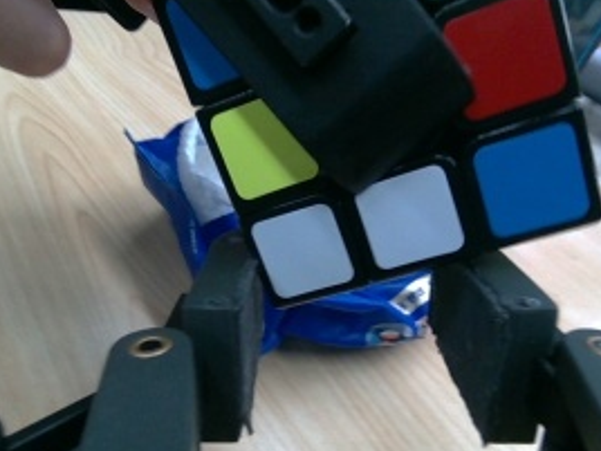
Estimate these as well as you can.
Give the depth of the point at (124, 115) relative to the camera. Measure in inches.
The point at (124, 115) sits about 12.4 inches away.
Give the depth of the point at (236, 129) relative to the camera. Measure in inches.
The point at (236, 129) sits about 2.7 inches away.
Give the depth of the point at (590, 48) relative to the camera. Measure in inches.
The point at (590, 48) sits about 67.7 inches away.
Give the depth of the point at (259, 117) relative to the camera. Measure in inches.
The point at (259, 117) sits about 2.7 inches away.
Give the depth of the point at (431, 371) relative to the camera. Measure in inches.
The point at (431, 371) sits about 8.6 inches away.
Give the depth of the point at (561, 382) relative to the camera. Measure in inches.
The point at (561, 382) sits about 3.2 inches away.
